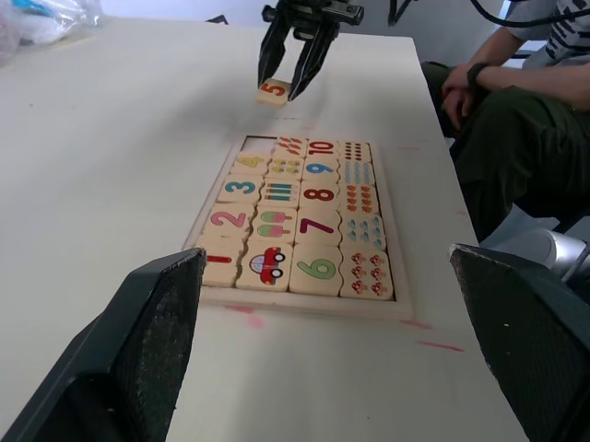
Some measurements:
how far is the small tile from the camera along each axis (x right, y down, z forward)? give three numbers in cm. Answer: 1.2, 2.4, 21.0
